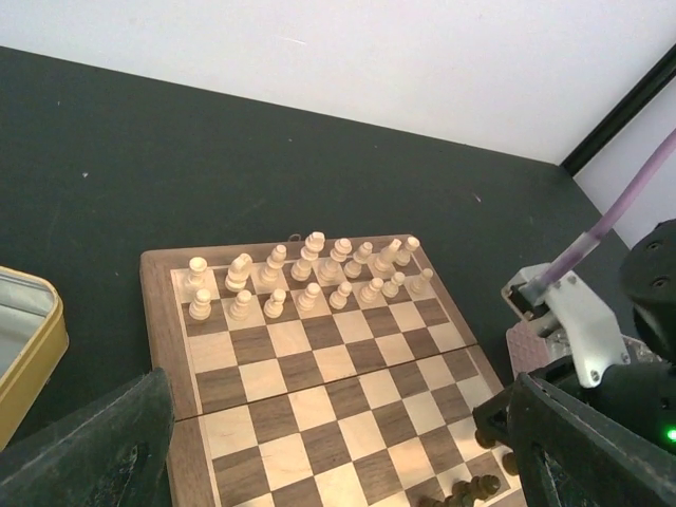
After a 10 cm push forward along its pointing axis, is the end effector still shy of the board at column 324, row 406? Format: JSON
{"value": true}

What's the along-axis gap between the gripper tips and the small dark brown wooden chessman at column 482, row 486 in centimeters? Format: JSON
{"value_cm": 11.4}

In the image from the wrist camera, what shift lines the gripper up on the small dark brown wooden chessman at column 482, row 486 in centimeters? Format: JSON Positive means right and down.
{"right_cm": 9.5, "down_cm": 19.1}

